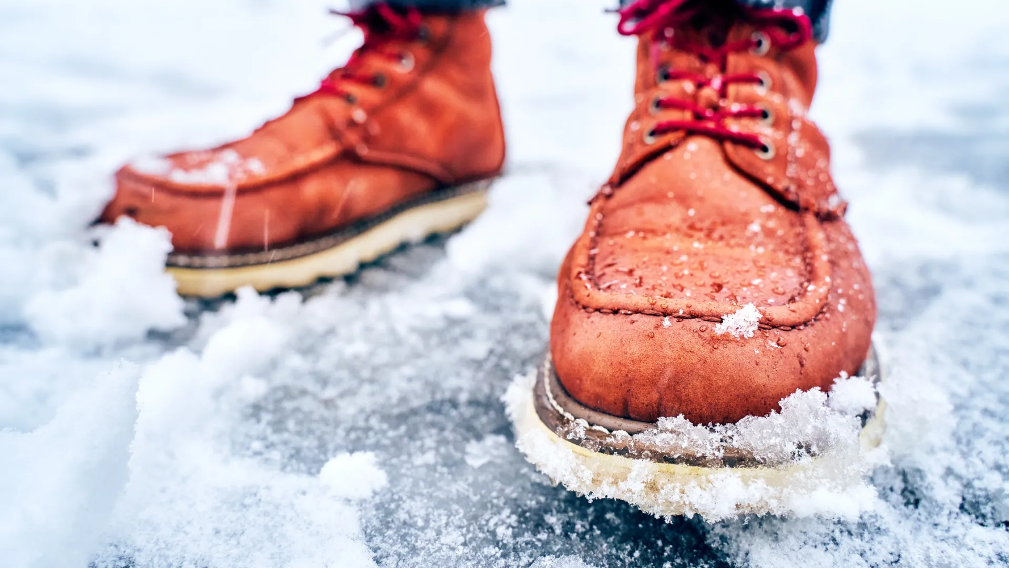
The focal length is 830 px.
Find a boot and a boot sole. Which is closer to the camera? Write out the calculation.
Boot: pixel (334, 163), depth ≈ 49.0 cm
Boot sole: pixel (658, 468), depth ≈ 28.6 cm
Comparison: 28.6 < 49.0
Closer: boot sole
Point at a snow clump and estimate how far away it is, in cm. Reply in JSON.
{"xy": [353, 475], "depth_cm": 32.2}
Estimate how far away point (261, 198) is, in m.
0.46
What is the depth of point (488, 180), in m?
0.58
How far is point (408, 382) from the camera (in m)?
0.39
